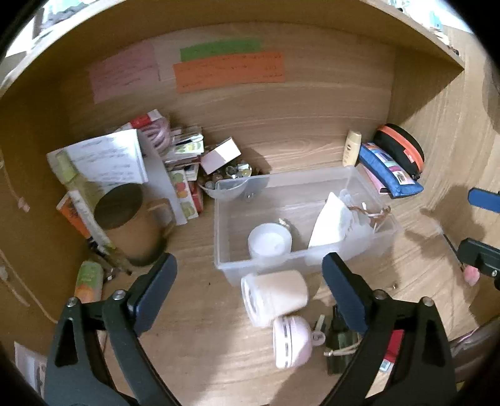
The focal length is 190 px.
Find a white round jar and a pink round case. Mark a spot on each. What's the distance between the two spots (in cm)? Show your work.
White round jar: pixel (270, 242), depth ~ 27.4 cm
Pink round case: pixel (292, 342), depth ~ 14.6 cm
Offset in the image plane ~ 7.8 cm
Depth offset = 27.4 - 14.6 = 12.8 cm
Straight-line distance = sqrt(offset in the image plane**2 + depth offset**2) = sqrt(7.8**2 + 12.8**2) = 15.0 cm
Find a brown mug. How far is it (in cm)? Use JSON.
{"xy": [131, 221], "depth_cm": 22.5}
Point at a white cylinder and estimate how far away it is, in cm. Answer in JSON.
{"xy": [275, 296], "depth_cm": 18.8}
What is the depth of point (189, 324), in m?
0.215
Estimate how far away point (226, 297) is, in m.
0.246
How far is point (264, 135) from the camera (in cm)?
40.0
